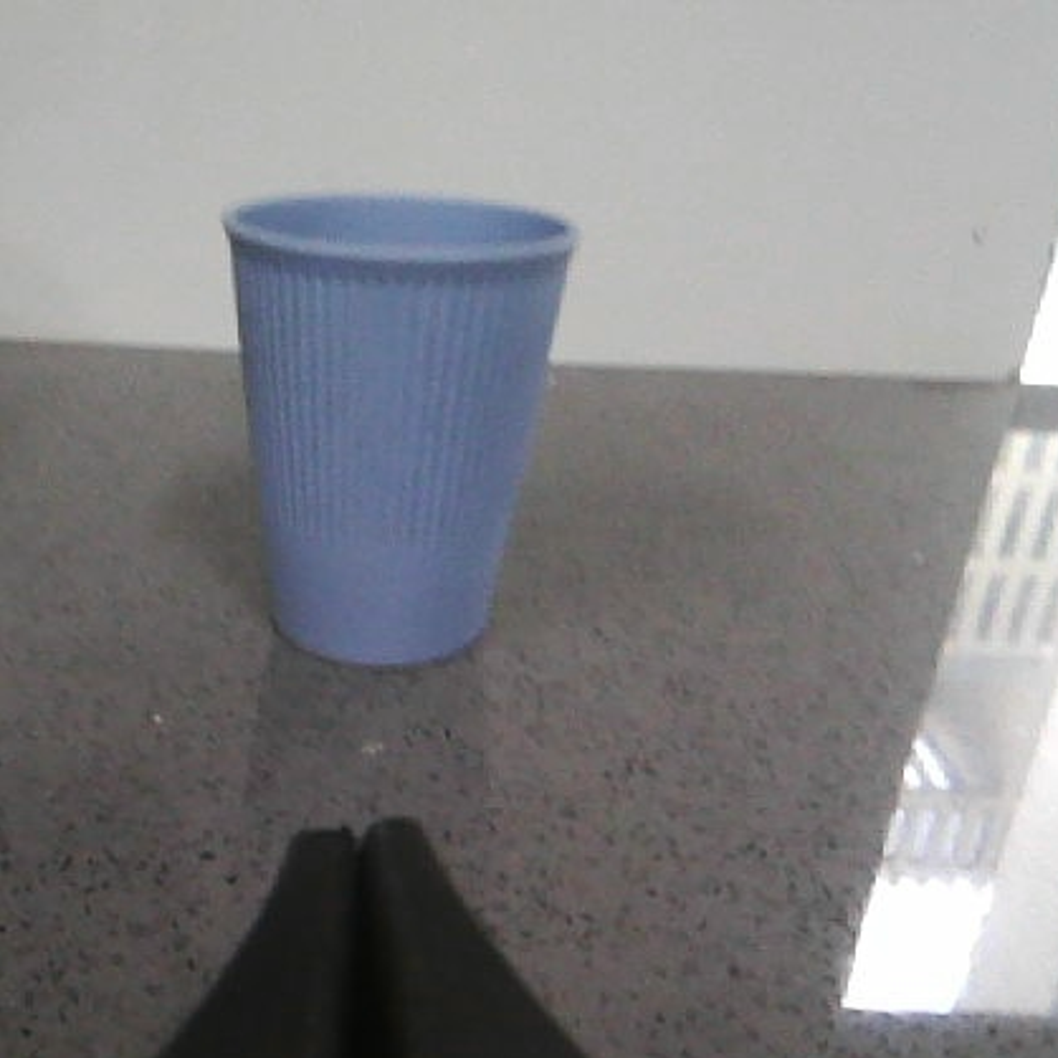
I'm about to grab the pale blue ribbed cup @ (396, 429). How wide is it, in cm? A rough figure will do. Approximately 7 centimetres
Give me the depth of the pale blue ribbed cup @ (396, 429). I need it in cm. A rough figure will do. Approximately 27 centimetres
